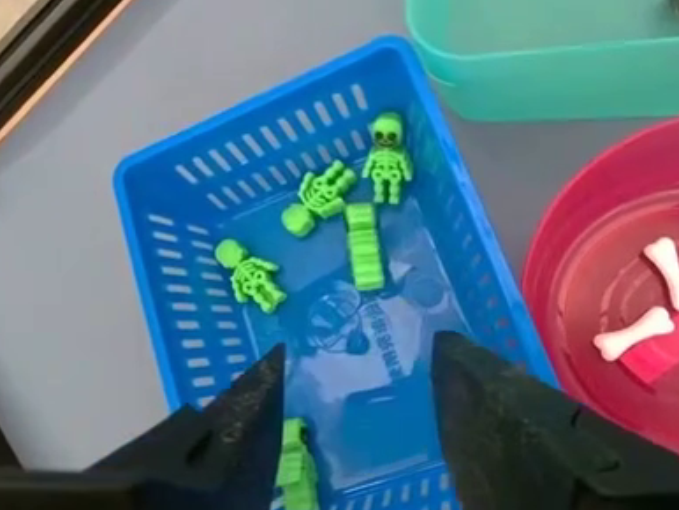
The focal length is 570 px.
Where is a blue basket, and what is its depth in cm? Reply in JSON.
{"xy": [206, 185], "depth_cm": 22.5}
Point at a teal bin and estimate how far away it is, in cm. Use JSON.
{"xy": [590, 27], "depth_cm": 22.1}
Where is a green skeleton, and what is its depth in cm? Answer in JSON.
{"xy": [386, 169], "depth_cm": 21.3}
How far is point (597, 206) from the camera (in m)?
0.194
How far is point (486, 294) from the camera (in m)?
0.179
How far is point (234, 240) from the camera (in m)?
0.245
